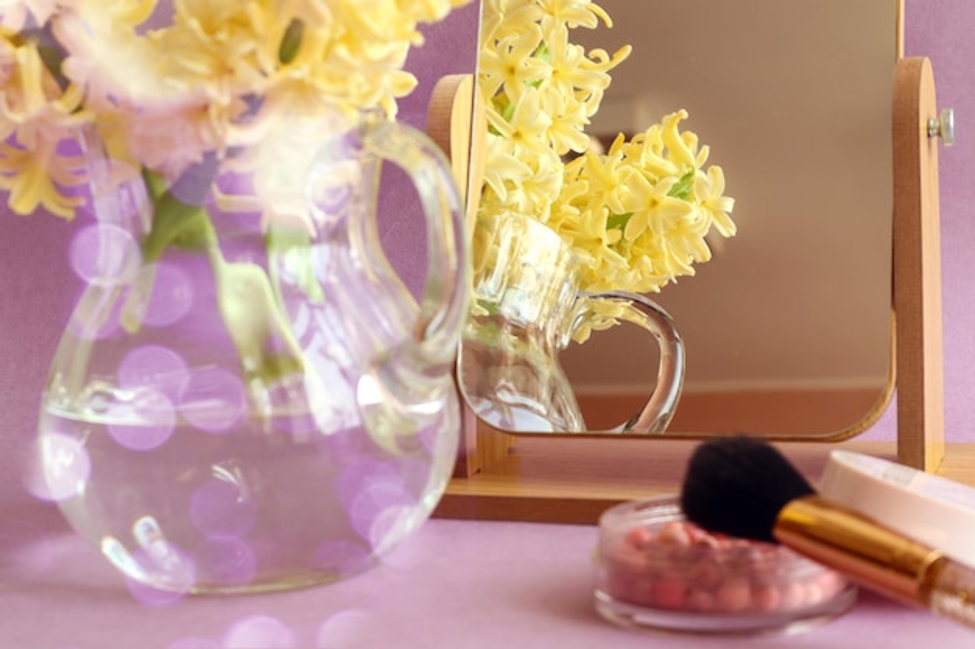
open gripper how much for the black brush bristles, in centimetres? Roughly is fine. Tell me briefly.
roughly 4 centimeters

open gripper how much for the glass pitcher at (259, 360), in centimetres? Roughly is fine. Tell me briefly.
roughly 11 centimeters

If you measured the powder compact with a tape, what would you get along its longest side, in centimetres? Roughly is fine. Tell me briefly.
7 centimeters or so.

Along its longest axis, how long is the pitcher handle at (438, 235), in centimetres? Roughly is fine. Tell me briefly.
around 7 centimeters

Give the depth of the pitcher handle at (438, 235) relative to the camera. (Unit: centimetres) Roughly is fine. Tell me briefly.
About 52 centimeters.

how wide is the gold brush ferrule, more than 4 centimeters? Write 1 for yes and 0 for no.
0

